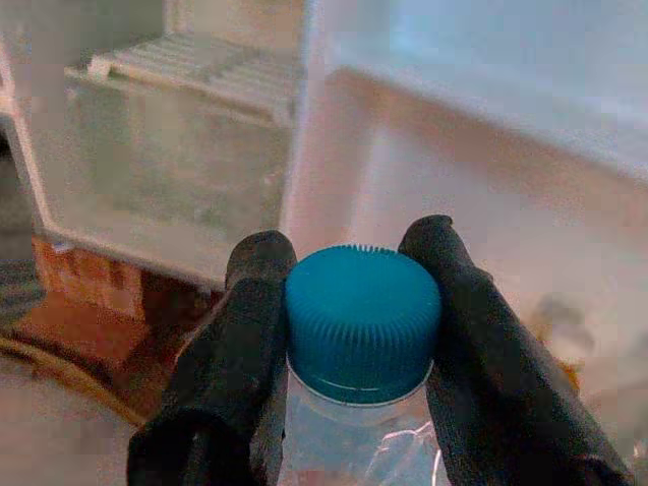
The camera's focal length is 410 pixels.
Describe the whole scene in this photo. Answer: Two dark gripper fingers hold a clear bottle by its ridged blue-green cap. Behind it is an open, pale fridge-like cabinet with a slatted shelf inside. Some reddish-brown bricks or blocks are visible beneath the cabinet on the left.
How far is the spot at (202, 335) from me, looking through this camera, in cm? No need to be exact. Leave out the unit. Answer: 6
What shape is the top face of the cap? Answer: The top face of the cap is round.
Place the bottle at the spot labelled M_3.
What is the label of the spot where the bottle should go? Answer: M_3
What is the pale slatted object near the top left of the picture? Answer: It is a shelf or rack.
